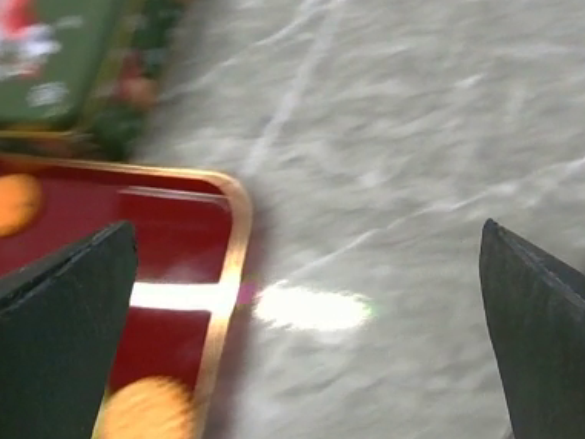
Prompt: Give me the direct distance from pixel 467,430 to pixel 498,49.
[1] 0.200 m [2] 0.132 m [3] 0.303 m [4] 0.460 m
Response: 1

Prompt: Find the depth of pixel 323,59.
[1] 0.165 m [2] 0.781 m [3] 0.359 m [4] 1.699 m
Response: 3

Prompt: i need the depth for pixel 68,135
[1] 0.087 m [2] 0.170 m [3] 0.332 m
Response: 3

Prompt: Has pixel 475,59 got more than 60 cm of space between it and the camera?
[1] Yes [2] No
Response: 2

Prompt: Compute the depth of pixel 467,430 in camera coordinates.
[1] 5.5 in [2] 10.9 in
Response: 2

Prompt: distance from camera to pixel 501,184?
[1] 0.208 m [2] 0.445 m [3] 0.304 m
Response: 3

